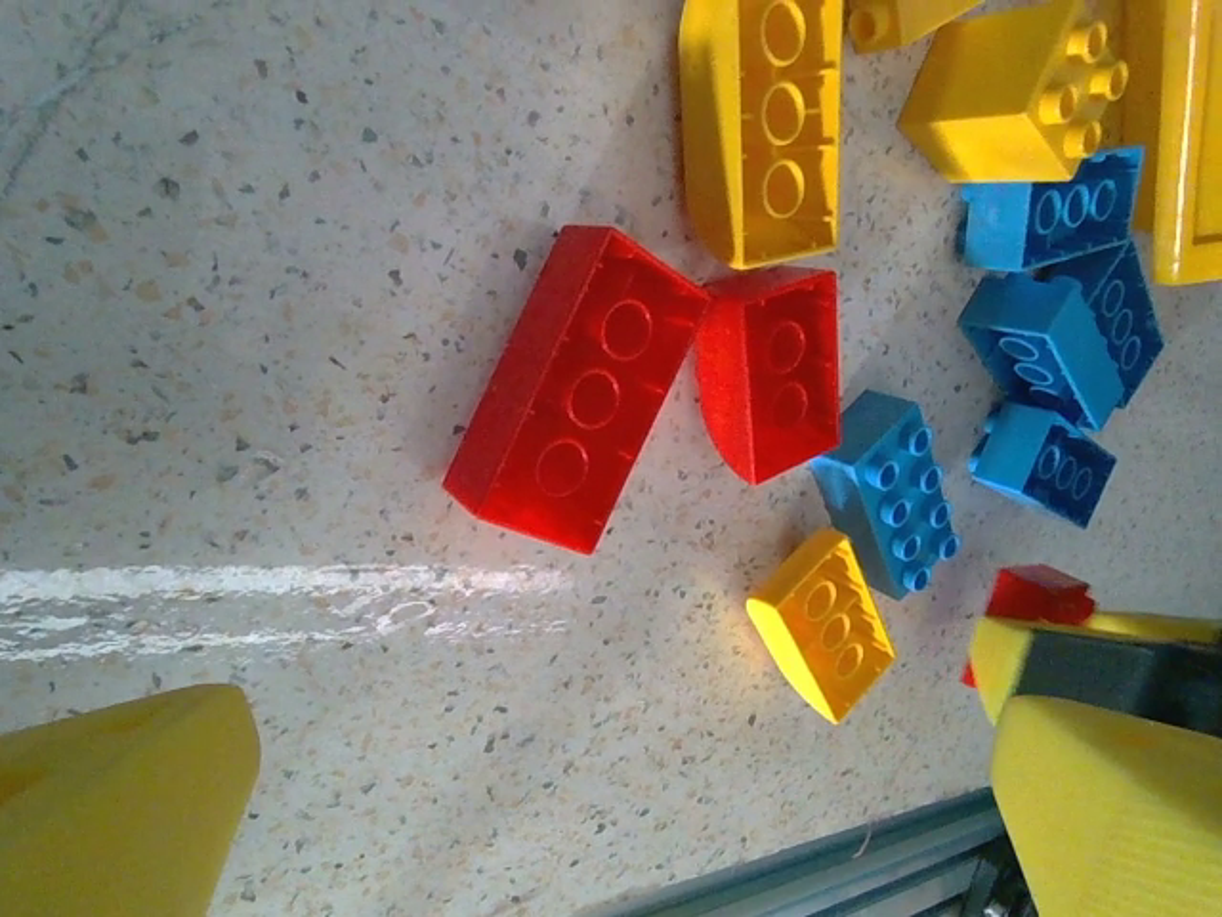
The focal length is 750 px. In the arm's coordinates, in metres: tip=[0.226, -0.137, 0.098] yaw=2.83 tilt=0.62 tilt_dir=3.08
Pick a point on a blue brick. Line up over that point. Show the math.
Blue brick: pixel (881, 482)
Spot straight below the gripper: (394, 506)
Error right in the image ≈ 0.134 m
Error up in the image ≈ -0.015 m (measured parallel to the ground, though from here the point appears above the landing spot)
Image right, in the arm's axes = (cos(yaw), sin(yaw)) = (cos(2.83), sin(2.83)) = (-0.952, 0.307)
Image up, in the arm's axes = (-sin(yaw), cos(yaw)) = (-0.307, -0.952)
Move = error right * image right + error up * image up = 0.134 * (-0.952, 0.307) + (-0.015) * (-0.307, -0.952) = (-0.123, 0.055) m
Goal = tip + move = (0.226, -0.137) + (-0.123, 0.055) = (0.103, -0.082) m
Length of the move = sqrt((-0.123)^2 + 0.055^2) = 0.135 m
Lined up before moving (within 0.02 m)? 0.135 >= 0.02, so no
